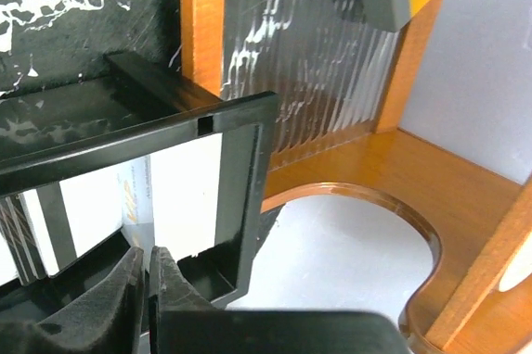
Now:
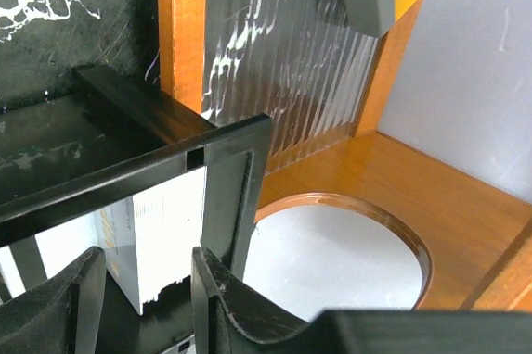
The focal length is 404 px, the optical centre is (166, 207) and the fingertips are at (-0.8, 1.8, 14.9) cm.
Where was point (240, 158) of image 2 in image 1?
[249, 130]
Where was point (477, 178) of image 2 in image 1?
[499, 174]
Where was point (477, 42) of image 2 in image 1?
[500, 40]
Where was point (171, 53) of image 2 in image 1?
[191, 41]
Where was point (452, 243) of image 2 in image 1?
[465, 232]
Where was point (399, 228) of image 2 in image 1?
[411, 216]
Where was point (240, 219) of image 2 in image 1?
[250, 192]
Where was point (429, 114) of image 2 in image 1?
[451, 111]
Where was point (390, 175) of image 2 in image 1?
[407, 169]
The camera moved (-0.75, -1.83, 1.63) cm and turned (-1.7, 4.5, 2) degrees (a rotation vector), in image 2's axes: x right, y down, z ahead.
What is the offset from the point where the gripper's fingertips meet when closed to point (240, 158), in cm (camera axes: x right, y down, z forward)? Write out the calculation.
Match in image 1: (249, 130)
Lens distortion: small
Corrected for the turn = (249, 130) rotated by (1.7, -4.5, -2) degrees = (214, 116)
Parallax in y = 116 − 158 = -42 px
Pixels from centre = 116 − 207 = -91 px
Depth = (focal length × move down − pixels from centre × move ahead) / parallax = (404 × (-1.83) − (-91) × 1.63) / (-42) = (-739.32 − (-148.33)) / (-42) = -590.99 / (-42) = 14.1 cm
Right of the camera = (x − centre x) × depth / focal length = (240 − 166) × 14.1 / 404 = 2.6 cm
Down from the camera = (y − centre y) × depth / focal length = (158 − 207) × 14.1 / 404 = -1.7 cm
From the fingertips = (right, down, depth) − fingertips = (2.6, -1.7, 14.1) − (-0.8, 1.8, 14.9) = (3.4, -3.5, -0.8) cm
Would closing now pinch that exact spot? no
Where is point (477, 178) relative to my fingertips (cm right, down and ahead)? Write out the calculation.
Match in image 1: (499, 174)
Lens distortion: small
Corrected for the turn = (499, 174) rotated by (1.7, -4.5, -2) degrees = (448, 154)
Parallax in x = 448 − 477 = -29 px
Pixels from centre = 448 − 166 = 282 px
Depth = (focal length × move right − pixels from centre × move ahead) / parallax = (404 × (-0.75) − 282 × 1.63) / (-29) = (-303 − 459.66) / (-29) = -762.66 / (-29) = 26.3 cm
Right of the camera ≈ 20.5 cm
Down from the camera ≈ -1.9 cm
From the fingertips = (right, down, depth) − fingertips = (20.5, -1.9, 26.3) − (-0.8, 1.8, 14.9) = (21.3, -3.7, 11.4) cm
Would closing now pinch that exact spot? no
